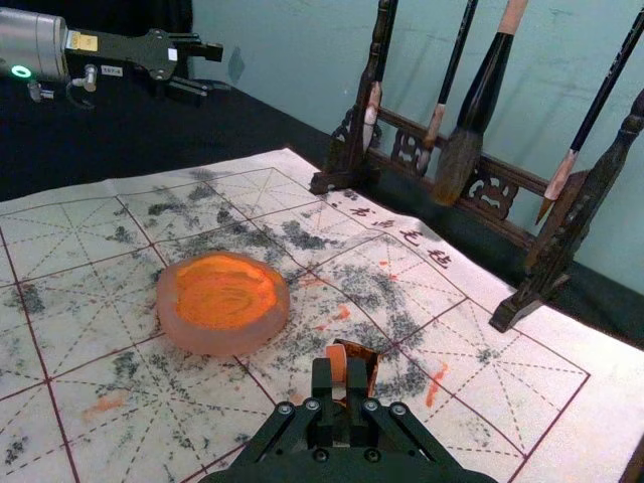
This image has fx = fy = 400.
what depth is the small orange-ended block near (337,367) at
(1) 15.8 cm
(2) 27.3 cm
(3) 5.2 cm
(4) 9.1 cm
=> 1
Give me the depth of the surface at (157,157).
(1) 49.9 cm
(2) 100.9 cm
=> 1
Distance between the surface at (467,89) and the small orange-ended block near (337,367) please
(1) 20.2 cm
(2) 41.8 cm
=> 2
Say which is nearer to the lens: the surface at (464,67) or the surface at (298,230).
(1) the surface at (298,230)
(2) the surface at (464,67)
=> 1
